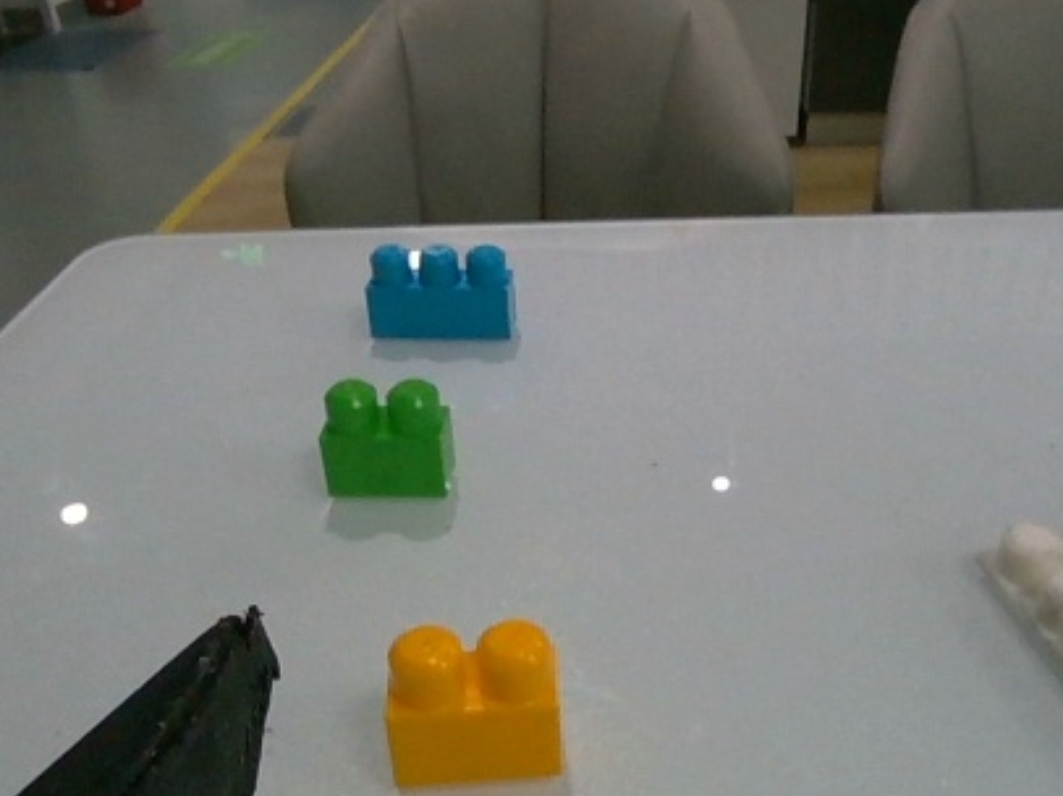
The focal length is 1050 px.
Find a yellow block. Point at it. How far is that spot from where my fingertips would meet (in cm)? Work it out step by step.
Where the fingertips would meet: pixel (656, 599), depth: about 10.2 cm
Yellow block: pixel (475, 703), depth: about 37.4 cm
Forward = object depth - fingertip depth = 37.4 - 10.2 = 27.2 cm
Right of the fingertips: about -4.1 cm
Down from the fingertips: about 9.5 cm
Straight-line distance = sqrt(forward^2 + right^2 + down^2) = sqrt(27.2^2 + (-4.1)^2 + 9.5^2) = 29.1 cm
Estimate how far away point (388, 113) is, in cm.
99.7
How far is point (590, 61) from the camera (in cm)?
95.8
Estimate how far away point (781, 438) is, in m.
0.60
